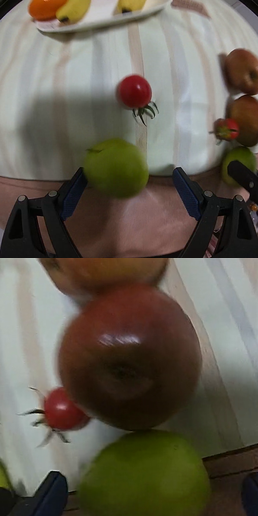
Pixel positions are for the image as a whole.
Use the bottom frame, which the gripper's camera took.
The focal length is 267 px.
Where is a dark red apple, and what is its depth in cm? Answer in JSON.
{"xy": [130, 357], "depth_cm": 9.8}
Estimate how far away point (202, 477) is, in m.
0.110
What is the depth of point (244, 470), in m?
0.122
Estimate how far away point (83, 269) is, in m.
0.109
